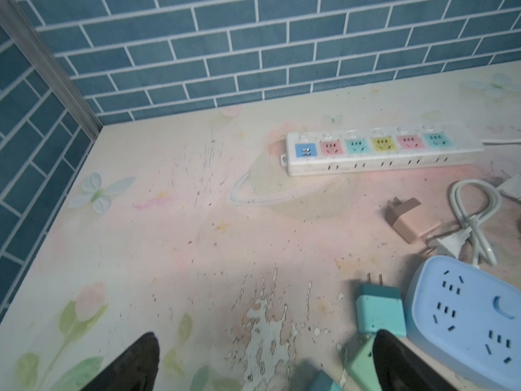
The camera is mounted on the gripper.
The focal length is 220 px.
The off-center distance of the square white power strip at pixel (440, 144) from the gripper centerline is 27 cm to the right.
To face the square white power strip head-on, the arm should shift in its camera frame up.
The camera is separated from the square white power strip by 34 cm.
